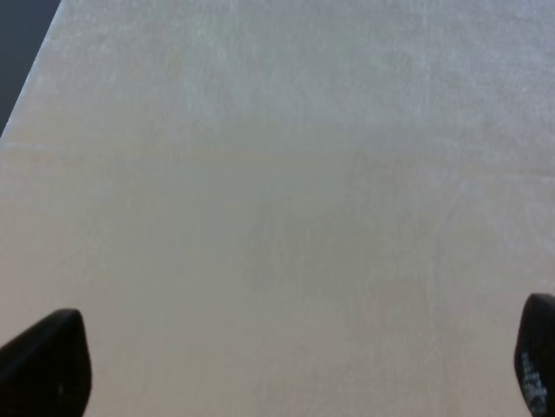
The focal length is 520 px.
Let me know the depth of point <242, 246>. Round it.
Depth: 38 cm.
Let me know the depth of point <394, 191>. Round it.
Depth: 41 cm.
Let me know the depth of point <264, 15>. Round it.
Depth: 52 cm.
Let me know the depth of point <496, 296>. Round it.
Depth: 36 cm.
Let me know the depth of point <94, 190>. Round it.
Depth: 41 cm.
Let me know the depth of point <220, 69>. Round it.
Depth: 48 cm.
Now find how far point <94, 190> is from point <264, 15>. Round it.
25 cm or so.
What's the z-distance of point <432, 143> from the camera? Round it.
Its depth is about 43 cm.
